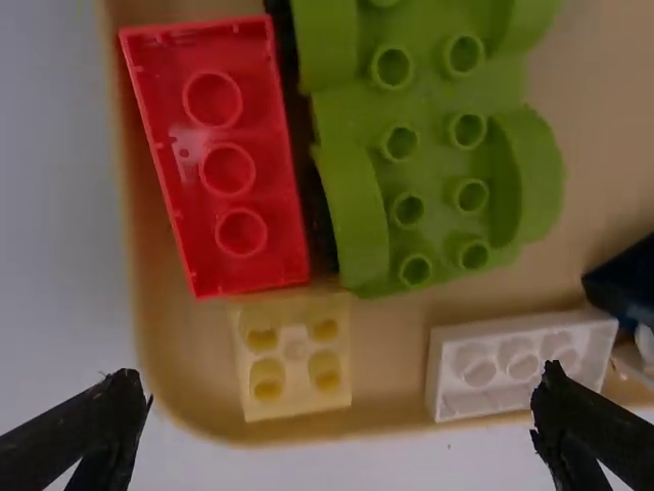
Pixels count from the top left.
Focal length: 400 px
**In the real world, how wide is the pale yellow block at (294, 356)?
A: 3.2 cm B: 1.6 cm**
A

**Which would the camera see as farther away: the white block at (511, 360) or the pale yellow block at (294, 356)?
A: the pale yellow block B: the white block**
B

**Depth of the red block at (220, 153) from the viewer?
A: 17.8 cm B: 5.0 cm C: 2.6 cm D: 9.4 cm**
D

